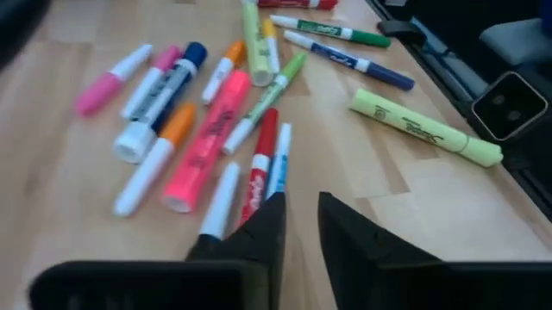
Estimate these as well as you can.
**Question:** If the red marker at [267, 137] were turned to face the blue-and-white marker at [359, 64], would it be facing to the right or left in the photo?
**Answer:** right

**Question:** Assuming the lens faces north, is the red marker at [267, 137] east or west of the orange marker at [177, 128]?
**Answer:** east

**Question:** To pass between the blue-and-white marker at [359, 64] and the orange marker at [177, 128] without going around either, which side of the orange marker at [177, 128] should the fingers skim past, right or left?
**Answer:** right

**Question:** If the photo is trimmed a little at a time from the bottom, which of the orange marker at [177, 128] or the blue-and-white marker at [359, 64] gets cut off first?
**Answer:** the orange marker

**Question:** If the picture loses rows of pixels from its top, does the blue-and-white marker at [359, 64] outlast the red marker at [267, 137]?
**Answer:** no

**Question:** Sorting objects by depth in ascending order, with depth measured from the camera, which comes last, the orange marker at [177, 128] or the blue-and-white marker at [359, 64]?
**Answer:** the blue-and-white marker

